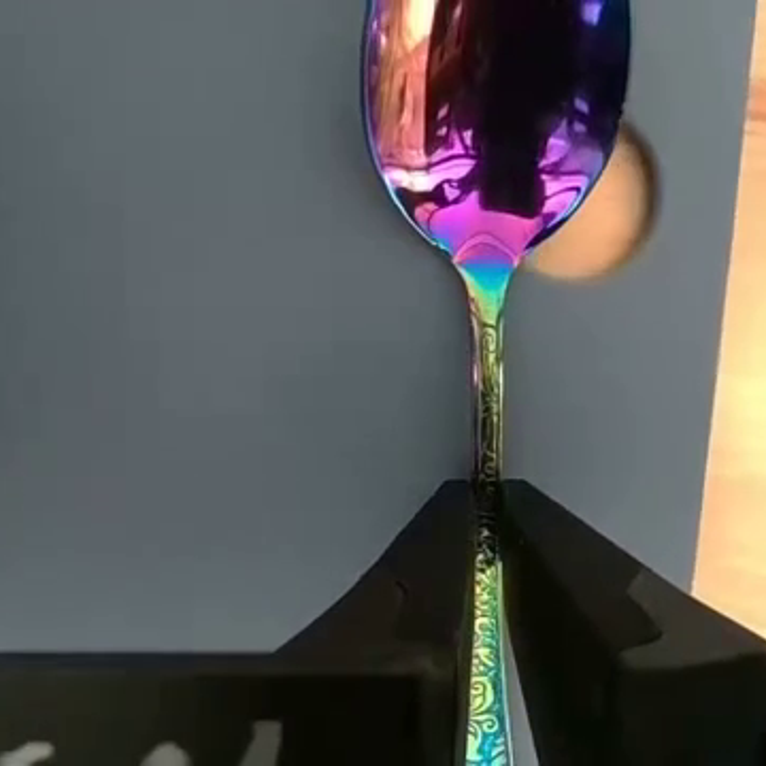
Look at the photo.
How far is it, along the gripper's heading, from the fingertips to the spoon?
0.7cm.
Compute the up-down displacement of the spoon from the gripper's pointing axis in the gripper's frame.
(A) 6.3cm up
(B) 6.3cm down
A
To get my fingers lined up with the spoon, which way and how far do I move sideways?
0.2cm to the left.
